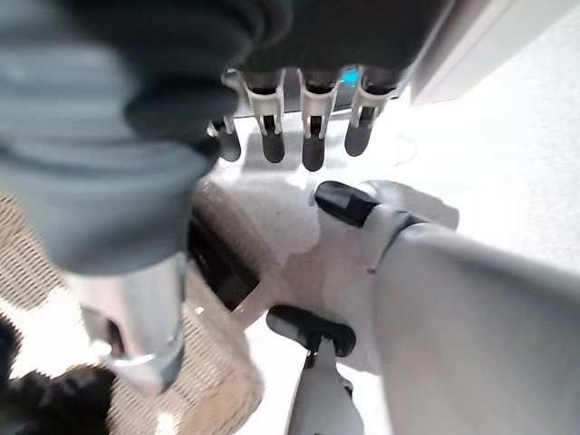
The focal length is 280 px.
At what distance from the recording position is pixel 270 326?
621 mm

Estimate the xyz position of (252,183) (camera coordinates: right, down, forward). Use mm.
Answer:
(-52, -103, 615)

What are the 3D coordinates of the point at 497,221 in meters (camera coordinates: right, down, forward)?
(0.451, -0.020, 0.587)

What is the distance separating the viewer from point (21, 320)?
35.7cm

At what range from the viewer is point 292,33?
6.4 cm

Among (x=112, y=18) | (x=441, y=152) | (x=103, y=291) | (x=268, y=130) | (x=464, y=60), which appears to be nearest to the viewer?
(x=112, y=18)

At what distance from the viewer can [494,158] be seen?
22.54 inches

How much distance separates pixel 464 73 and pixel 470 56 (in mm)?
53

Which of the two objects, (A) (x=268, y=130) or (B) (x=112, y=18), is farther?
(A) (x=268, y=130)

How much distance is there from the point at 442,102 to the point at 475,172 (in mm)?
154

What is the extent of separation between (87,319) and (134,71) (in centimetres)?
5.5

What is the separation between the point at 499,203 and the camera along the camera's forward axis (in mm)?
582

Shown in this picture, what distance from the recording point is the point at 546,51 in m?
0.546

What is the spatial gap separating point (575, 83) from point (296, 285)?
69.0cm

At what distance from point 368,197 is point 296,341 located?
0.336 m

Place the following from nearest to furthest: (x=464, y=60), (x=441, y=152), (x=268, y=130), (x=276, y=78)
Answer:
(x=276, y=78) → (x=268, y=130) → (x=464, y=60) → (x=441, y=152)

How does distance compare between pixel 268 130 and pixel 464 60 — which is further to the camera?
pixel 464 60

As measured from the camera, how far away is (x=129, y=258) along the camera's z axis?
6.0 centimetres

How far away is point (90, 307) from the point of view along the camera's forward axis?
0.211ft

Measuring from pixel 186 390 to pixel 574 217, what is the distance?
79.0 cm

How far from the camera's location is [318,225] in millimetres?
619

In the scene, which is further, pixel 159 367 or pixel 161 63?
pixel 159 367

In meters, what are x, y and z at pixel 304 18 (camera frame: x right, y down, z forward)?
(0.006, -0.045, 0.061)
